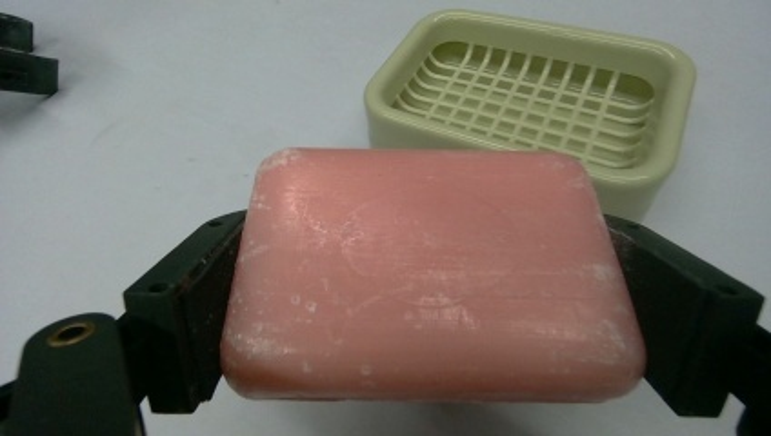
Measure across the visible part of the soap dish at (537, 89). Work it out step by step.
Actual span ≈ 12.1 cm
Edge pixels: (387, 60), (681, 140)
Span in the image = √((681 - 387)² + (140 - 60)²) = 305 px
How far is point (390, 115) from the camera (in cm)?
16.2
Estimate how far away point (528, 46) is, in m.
0.186
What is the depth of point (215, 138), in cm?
21.7
